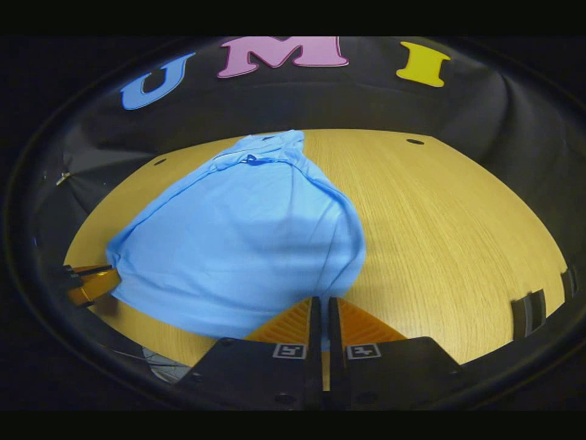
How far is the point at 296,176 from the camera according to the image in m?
0.31

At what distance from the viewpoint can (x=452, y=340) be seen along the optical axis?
73 mm

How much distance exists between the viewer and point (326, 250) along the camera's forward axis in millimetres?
183

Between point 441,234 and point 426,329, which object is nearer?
point 426,329

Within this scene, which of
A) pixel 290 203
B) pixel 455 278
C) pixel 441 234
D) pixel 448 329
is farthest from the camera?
pixel 290 203

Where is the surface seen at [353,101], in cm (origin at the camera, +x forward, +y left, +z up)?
(47.3, -18.0, 47.3)

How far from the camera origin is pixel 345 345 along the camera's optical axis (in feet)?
0.22

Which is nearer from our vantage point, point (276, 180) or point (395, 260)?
point (395, 260)

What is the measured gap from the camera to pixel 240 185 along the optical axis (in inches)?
12.19

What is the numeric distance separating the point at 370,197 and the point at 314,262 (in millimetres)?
140

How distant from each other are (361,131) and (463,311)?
0.66m

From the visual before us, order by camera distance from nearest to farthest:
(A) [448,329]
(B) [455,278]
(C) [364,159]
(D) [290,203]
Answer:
(A) [448,329], (B) [455,278], (D) [290,203], (C) [364,159]

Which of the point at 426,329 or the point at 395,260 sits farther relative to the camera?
the point at 395,260

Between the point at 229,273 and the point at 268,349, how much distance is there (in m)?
0.12

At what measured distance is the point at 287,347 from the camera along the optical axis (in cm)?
6.5

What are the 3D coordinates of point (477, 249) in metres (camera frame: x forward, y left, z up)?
(0.136, -0.228, -0.036)

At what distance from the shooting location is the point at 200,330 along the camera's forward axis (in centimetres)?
12.5

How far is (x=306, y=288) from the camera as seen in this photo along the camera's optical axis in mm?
156

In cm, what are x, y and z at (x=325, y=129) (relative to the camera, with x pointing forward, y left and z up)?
(59.1, -10.3, 38.2)

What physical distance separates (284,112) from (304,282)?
2.106ft

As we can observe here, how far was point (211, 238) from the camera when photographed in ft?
0.71

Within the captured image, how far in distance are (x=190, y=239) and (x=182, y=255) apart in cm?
2.9
